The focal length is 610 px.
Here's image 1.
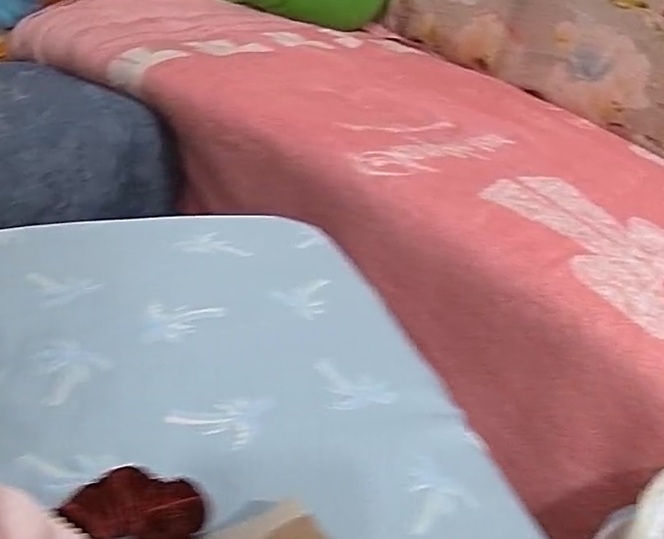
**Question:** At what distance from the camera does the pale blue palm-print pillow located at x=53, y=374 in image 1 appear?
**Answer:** ~31.0 cm

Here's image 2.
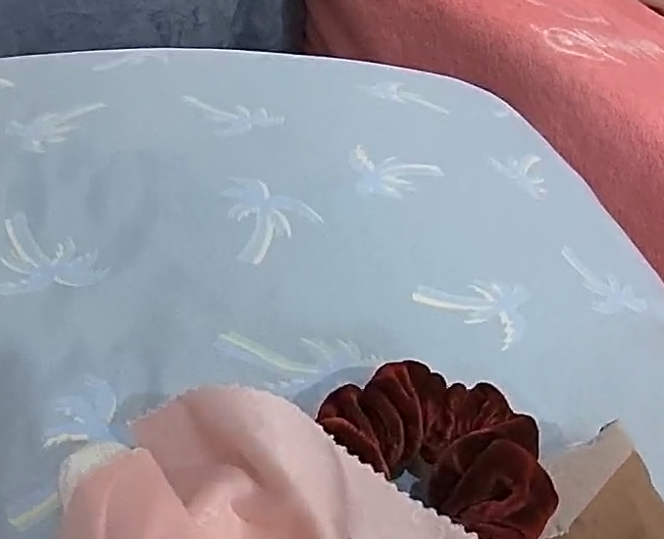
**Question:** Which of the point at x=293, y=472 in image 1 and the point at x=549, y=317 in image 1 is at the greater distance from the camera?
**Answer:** the point at x=549, y=317 in image 1

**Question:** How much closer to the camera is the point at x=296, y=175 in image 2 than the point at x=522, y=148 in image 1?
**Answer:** 45.9 cm

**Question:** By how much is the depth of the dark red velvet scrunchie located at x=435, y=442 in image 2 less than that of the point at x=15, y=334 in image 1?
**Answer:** 16.5 cm

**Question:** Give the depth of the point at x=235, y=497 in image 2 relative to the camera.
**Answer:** ~11.5 cm

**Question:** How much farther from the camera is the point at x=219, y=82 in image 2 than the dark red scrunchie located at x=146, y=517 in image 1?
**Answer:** 9.7 cm

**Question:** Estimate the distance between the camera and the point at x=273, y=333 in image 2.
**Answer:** ~20.3 cm

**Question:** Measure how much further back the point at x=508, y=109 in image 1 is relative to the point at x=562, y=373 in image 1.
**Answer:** ~43.0 cm

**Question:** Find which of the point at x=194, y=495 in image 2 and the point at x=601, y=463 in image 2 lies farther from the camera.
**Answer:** the point at x=601, y=463 in image 2

